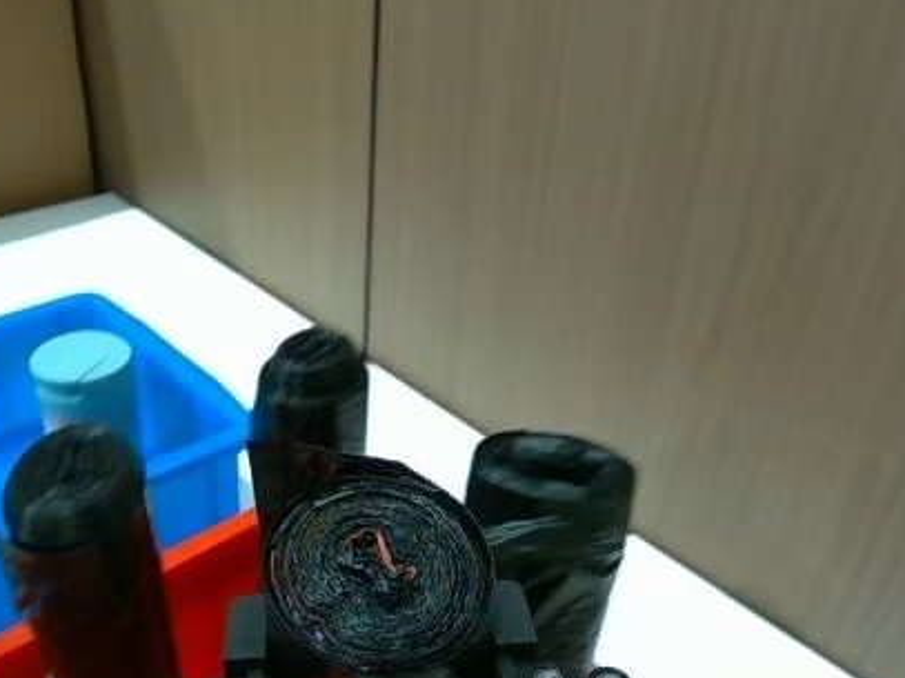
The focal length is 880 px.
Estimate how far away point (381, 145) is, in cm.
52.4
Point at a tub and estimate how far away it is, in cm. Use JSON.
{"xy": [83, 379], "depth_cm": 41.9}
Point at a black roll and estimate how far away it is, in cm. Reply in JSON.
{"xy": [374, 581], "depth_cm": 14.5}
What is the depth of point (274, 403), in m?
0.29
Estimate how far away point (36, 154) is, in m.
0.80
